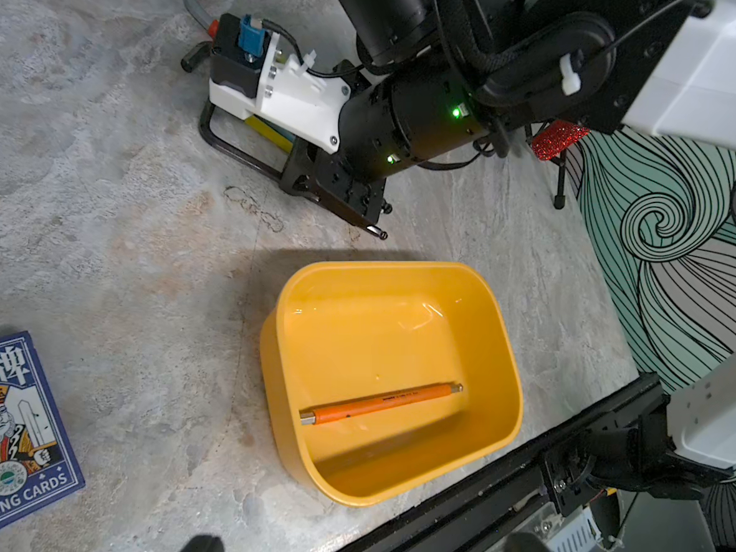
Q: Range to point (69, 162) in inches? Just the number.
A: 11.8
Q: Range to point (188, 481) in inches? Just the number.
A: 10.6
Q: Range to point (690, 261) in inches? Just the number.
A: 27.5
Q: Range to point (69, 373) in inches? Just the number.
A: 10.0
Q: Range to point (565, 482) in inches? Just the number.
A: 18.6
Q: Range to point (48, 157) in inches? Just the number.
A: 11.5
